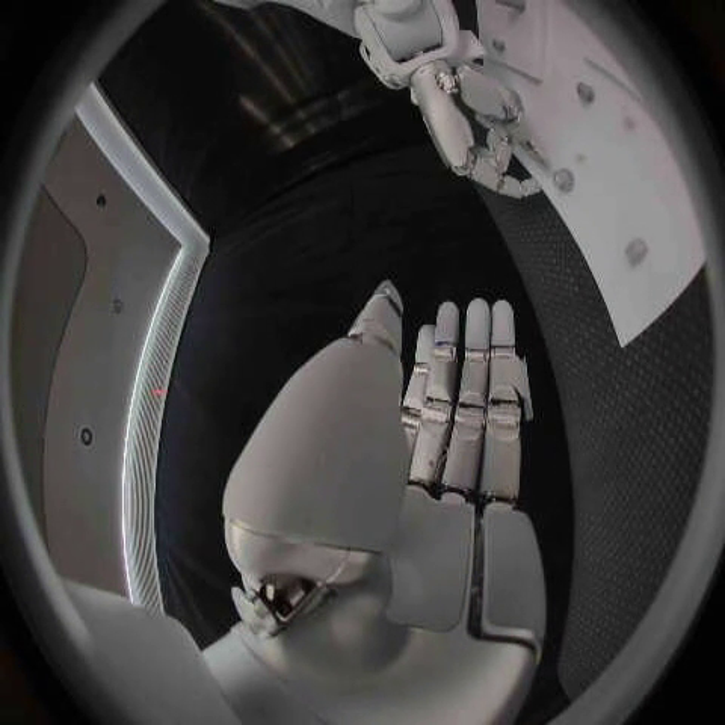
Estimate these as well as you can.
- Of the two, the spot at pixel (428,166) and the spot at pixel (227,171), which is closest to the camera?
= spot at pixel (428,166)
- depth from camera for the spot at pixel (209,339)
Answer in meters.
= 0.942
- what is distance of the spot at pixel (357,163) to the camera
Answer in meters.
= 0.884
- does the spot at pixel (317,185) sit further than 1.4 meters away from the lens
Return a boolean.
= false
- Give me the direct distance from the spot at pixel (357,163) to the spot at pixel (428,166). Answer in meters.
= 0.394
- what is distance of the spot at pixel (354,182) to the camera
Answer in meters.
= 0.836
